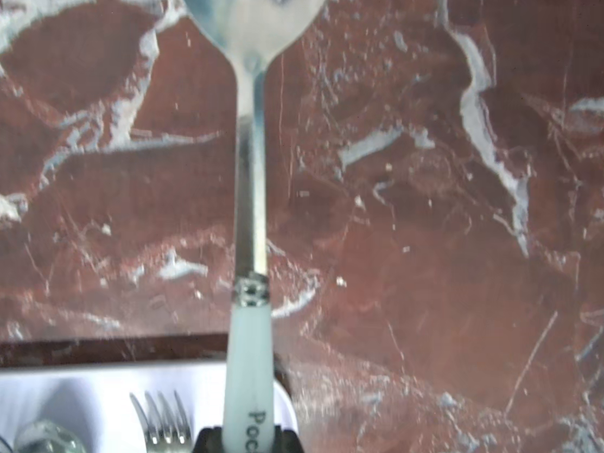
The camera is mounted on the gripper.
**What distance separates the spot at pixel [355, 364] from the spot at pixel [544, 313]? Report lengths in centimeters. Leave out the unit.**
10.6

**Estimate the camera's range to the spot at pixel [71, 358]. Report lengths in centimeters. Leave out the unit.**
17.5

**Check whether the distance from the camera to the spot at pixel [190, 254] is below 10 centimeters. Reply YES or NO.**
NO

